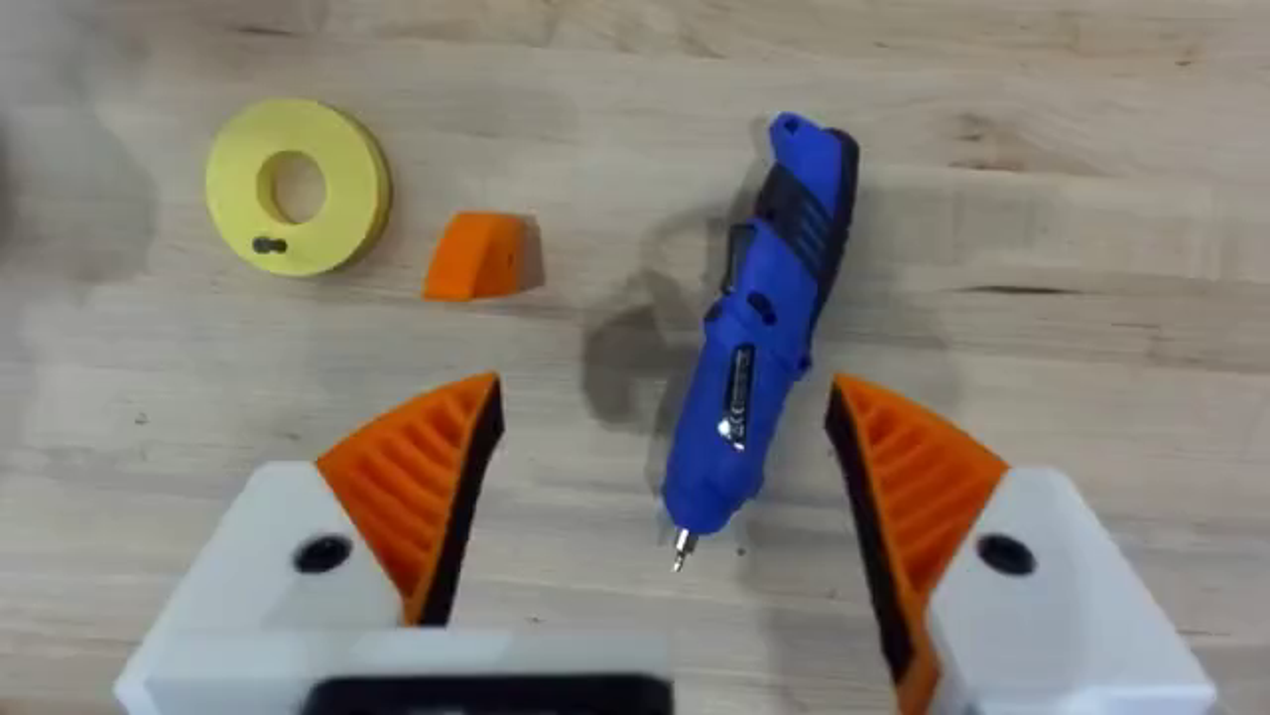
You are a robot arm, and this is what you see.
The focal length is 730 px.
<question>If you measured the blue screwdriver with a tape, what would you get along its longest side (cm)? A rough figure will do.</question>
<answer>23 centimeters</answer>
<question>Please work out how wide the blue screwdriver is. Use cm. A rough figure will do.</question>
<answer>5 centimeters</answer>
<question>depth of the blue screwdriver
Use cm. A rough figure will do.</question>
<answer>34 centimeters</answer>
